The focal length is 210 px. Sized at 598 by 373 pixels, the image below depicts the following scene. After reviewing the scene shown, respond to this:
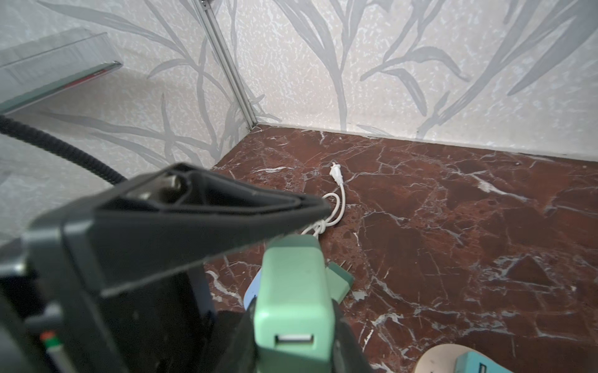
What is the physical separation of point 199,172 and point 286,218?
51 millimetres

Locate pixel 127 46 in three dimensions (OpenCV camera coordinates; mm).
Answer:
(-407, -331, 524)

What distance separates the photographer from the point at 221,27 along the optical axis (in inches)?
25.55

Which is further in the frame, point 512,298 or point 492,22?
point 492,22

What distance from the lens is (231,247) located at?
70mm

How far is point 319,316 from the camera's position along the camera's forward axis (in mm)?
65

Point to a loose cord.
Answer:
(337, 194)

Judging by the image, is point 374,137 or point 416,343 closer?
point 416,343

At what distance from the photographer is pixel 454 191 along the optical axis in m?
0.387

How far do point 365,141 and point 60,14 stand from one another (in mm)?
716

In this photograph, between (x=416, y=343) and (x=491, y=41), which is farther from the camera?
(x=491, y=41)

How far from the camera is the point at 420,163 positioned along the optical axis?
452 mm

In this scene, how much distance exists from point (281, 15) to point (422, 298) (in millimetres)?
632

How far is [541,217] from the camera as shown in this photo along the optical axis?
318 mm

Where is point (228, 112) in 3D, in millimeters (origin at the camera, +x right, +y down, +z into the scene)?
(-234, -262, 781)

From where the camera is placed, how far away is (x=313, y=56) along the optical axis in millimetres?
547

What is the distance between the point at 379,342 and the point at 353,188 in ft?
0.868

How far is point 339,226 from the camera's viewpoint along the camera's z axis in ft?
1.337
